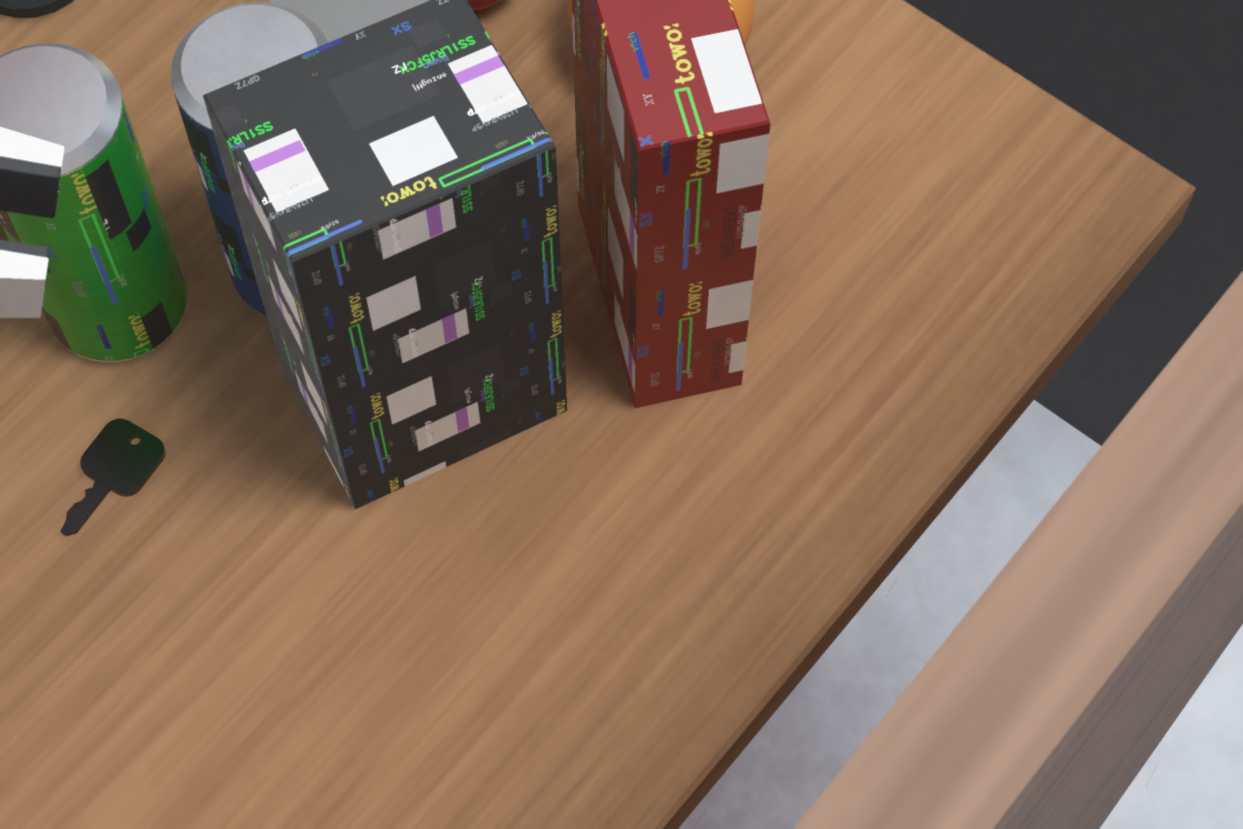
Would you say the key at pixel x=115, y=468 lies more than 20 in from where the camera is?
yes
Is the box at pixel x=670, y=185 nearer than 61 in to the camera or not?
yes
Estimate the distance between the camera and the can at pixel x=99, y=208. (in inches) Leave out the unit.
29
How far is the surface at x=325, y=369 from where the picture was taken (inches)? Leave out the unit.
28
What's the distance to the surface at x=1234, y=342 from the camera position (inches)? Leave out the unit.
13
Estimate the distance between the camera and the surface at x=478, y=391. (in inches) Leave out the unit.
31
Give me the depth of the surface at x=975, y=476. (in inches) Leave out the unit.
68
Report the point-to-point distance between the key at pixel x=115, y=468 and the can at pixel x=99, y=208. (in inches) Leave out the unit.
4
